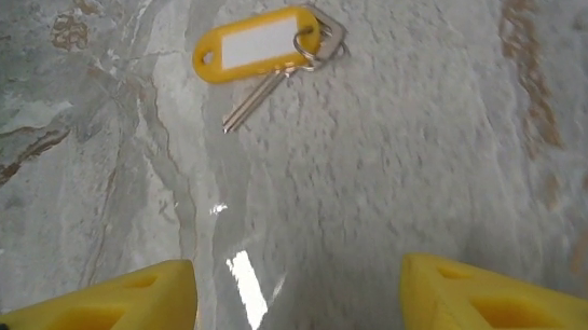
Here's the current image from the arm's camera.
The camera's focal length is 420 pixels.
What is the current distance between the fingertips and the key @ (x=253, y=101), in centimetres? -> 6.8 cm
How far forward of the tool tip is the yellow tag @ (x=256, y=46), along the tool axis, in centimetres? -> 7.5 cm
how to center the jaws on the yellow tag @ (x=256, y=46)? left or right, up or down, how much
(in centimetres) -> left: 1.3 cm and up: 3.1 cm
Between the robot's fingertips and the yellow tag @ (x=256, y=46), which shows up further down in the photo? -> the robot's fingertips
